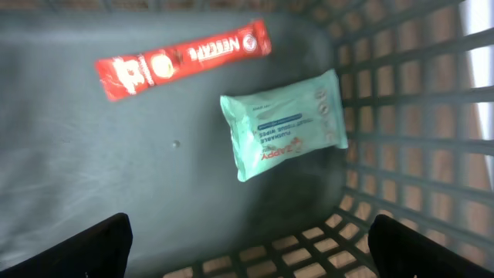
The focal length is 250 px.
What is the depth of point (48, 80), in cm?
19.8
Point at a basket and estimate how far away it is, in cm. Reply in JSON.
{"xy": [409, 155], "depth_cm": 22.1}
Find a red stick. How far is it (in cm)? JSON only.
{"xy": [184, 60], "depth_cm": 22.7}
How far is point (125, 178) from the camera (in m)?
0.223
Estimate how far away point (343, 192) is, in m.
0.290
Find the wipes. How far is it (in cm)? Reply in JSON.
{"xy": [285, 124], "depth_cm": 24.5}
